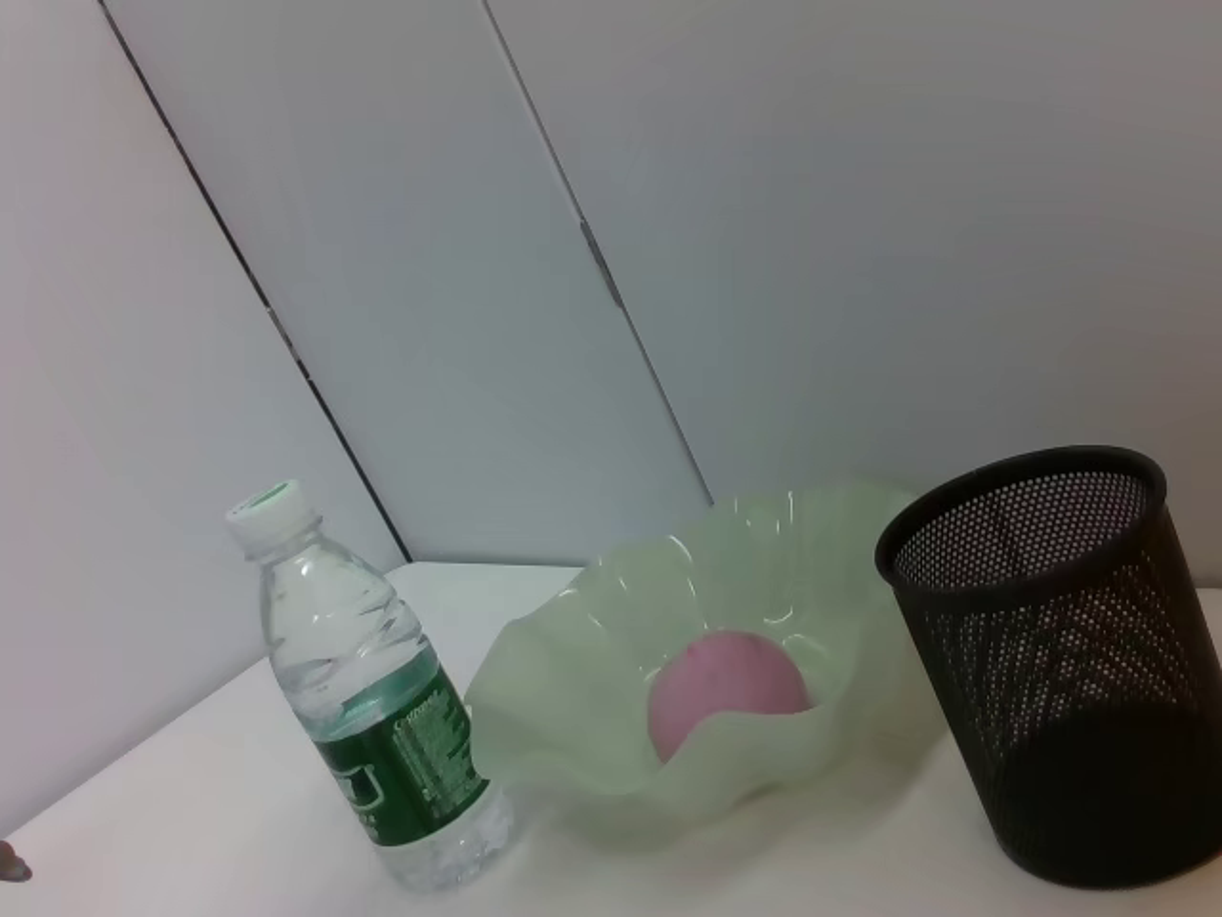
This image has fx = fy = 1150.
Q1. To pick up the bottle near (363, 679), how wide is it across? In cm, please. Return JSON.
A1. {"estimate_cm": 5.8}

Q2. What is the true length of the bottle near (363, 679), not its size in pixels? In cm, please. Return JSON.
A2. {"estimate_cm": 17.8}

